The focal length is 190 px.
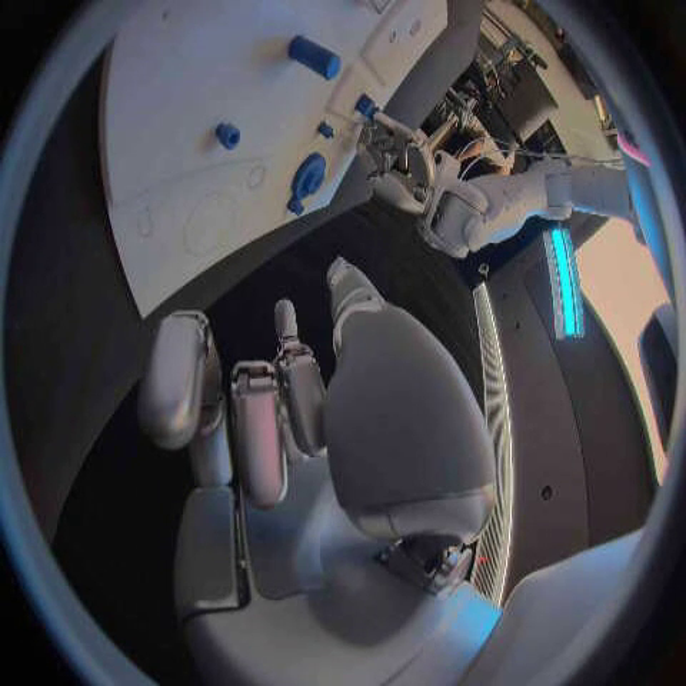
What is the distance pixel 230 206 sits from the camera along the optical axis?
0.542ft

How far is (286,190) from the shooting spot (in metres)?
0.23

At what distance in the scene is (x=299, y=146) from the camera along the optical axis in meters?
0.18

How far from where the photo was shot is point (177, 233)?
125 millimetres

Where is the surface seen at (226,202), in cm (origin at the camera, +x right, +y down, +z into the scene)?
(-11.2, -11.3, 15.5)

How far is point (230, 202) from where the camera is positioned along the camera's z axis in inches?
6.33

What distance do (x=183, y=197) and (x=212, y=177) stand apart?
0.03 meters

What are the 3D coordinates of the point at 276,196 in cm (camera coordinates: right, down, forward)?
(-8.2, -15.7, 22.2)

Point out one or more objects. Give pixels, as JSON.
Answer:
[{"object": "board", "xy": [186, 130]}]

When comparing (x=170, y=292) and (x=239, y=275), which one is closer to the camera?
(x=170, y=292)

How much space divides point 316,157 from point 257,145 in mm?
108

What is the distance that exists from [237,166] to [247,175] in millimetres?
19

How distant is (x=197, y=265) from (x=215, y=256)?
0.03 m

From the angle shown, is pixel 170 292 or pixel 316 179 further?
pixel 316 179

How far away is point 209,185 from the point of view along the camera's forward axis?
0.12 m

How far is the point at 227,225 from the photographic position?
18.1 cm

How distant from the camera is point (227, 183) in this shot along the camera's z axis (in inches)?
5.51

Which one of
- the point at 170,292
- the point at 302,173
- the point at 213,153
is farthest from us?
the point at 302,173
